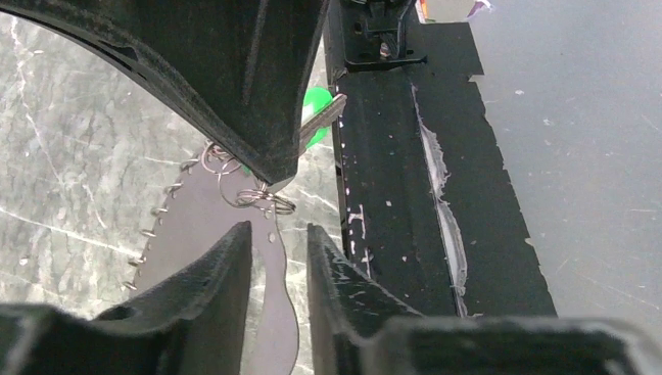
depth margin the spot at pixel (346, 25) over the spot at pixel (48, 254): 3.9 inches.
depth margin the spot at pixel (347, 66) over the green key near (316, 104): 8.1 inches.
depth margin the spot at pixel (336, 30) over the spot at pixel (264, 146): 10.2 inches.
